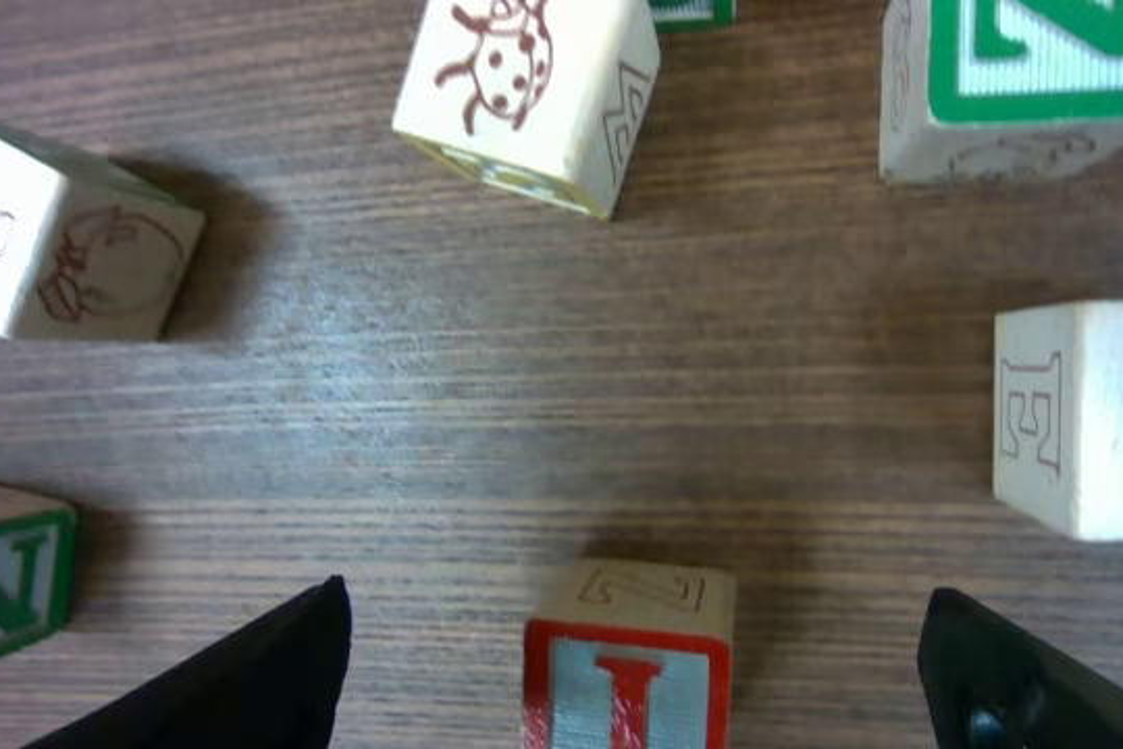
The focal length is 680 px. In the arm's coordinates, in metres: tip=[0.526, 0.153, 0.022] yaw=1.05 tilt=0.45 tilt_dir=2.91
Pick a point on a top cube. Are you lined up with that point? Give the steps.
Top cube: at (1026, 82)
Going straight down, the gripper lands at: (632, 620)
Error right in the image ≈ 0.050 m
Error up in the image ≈ 0.073 m
Image right, in the arm's axes = (cos(yaw), sin(yaw)) = (cos(1.05), sin(1.05)) = (0.498, 0.867)
Image up, in the arm's axes = (-sin(yaw), cos(yaw)) = (-0.867, 0.498)
Move = error right × image right + error up × image up = 0.050 × (0.498, 0.867) + 0.073 × (-0.867, 0.498) = (-0.038, 0.080) m
Target = tip + move = (0.526, 0.153) + (-0.038, 0.080) = (0.488, 0.233) m
Length of the move = √((-0.038)² + 0.080²) = 0.089 m
Lined up (within 0.02 m)? 0.089 ≥ 0.02, so no
